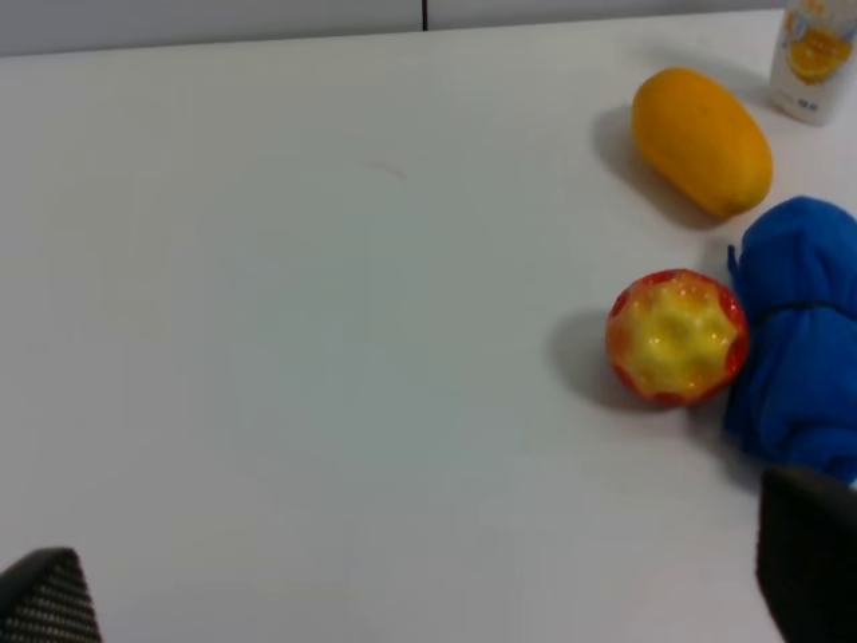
> If only the left half of the picture were kept, would the part of the cloth at 793,398 be cropped out?
yes
> Which side should I shove the fruit at 698,134 from, left or right, so it slides out of the frame across the more distant side edge?
right
> If this photo were rotated 180 degrees, which side would the fruit at 698,134 be on, right or left?
left
